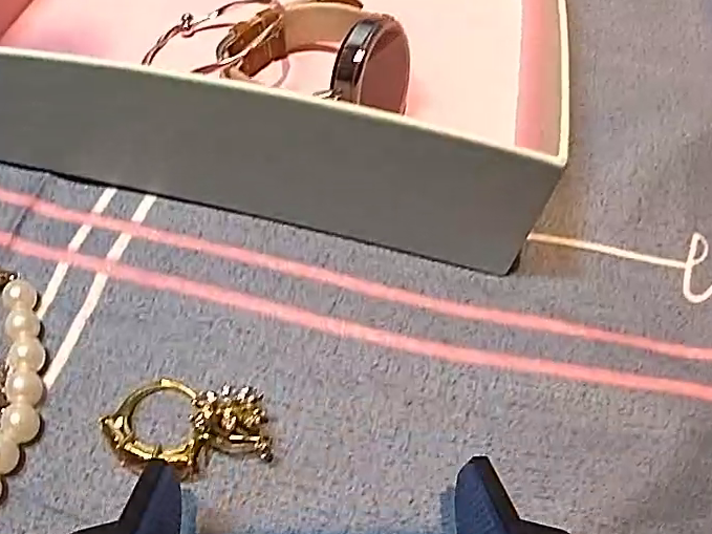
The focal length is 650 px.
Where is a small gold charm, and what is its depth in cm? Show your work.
Location: (224, 420)
Endpoints: (107, 442), (264, 409)
Apparent span = sqrt((264 - 107)^2 + (442 - 409)^2) = 160 px
Real span ≈ 3.7 cm
Depth = focal length * real span / apparent span = 650 * 3.7 / 160 = 15.0 cm
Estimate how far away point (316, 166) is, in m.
0.154
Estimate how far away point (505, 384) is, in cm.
15.3
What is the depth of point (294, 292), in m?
0.167
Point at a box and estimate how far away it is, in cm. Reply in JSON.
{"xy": [9, 55], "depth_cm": 14.2}
